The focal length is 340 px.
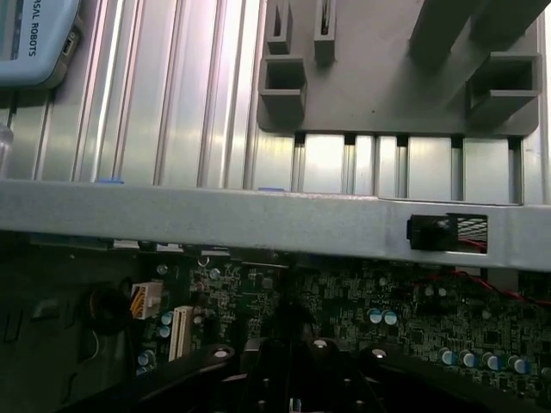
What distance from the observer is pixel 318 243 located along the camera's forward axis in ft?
0.301

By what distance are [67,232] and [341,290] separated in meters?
0.176

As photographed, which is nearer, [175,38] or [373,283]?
[373,283]

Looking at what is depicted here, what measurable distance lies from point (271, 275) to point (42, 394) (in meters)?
0.146

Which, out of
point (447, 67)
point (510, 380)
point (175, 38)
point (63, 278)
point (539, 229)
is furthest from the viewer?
point (175, 38)

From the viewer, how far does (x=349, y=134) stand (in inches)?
10.67

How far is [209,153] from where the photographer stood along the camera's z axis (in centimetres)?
28.8

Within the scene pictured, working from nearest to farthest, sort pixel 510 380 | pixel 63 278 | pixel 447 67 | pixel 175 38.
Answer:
1. pixel 63 278
2. pixel 510 380
3. pixel 447 67
4. pixel 175 38

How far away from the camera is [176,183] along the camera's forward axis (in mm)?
288

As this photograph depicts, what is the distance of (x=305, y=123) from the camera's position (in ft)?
0.896

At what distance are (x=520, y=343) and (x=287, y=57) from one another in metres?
0.243

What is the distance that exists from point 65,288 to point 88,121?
18.5 centimetres

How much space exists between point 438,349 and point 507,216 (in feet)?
0.545

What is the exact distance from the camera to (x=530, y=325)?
0.212 m

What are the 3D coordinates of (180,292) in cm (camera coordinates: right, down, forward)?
(-7.0, 6.2, 25.2)

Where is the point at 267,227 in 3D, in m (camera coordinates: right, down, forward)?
(-0.002, 0.005, 0.095)

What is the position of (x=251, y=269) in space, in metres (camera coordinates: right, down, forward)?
(-0.017, 0.043, 0.247)

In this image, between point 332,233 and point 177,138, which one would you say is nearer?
point 332,233

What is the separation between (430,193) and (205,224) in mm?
209

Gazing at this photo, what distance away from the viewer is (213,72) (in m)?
0.299

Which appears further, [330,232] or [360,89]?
[360,89]

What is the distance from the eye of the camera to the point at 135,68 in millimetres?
311

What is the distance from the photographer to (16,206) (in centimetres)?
10.8
